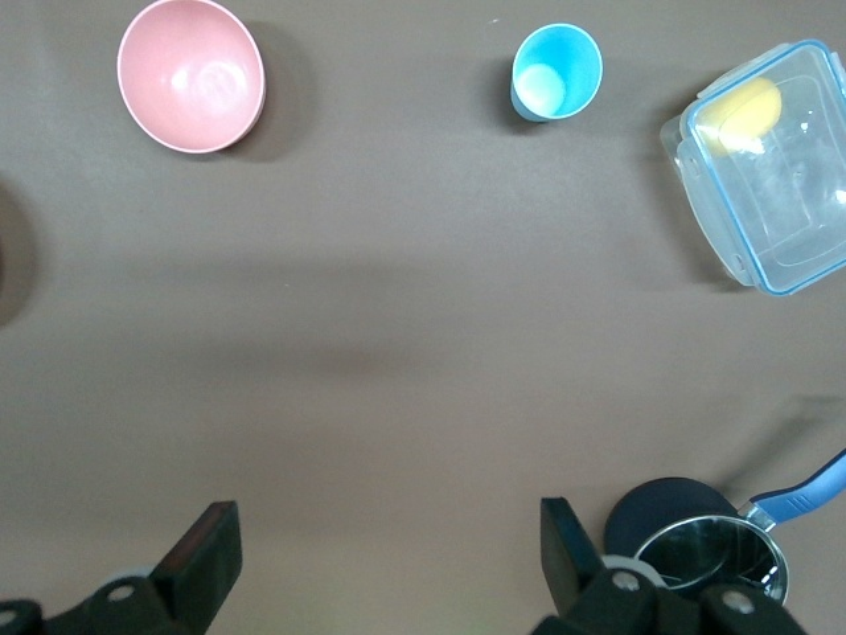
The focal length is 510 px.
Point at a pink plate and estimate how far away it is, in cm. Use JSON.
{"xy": [189, 60], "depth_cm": 50.5}
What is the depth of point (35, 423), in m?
0.600
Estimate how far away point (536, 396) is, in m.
0.585
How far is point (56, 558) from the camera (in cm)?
63.5
